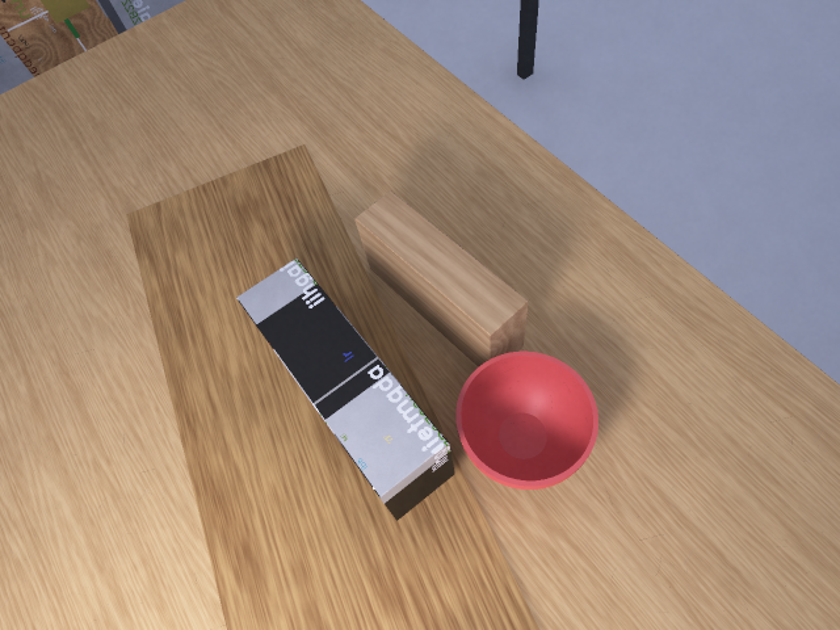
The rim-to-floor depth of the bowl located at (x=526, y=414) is 5.2 cm.
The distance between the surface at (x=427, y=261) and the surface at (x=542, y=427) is 17.1 cm.
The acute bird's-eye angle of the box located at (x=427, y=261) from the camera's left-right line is 47 deg.
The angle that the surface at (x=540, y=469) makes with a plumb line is 48 deg.
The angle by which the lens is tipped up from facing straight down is 29 deg.
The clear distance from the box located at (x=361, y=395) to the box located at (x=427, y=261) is 6.3 cm.
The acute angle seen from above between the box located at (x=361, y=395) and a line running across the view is 53 deg.
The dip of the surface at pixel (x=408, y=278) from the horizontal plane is 90 deg.
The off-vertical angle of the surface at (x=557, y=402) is 42 deg.
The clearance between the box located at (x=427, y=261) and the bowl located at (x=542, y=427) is 0.6 cm.
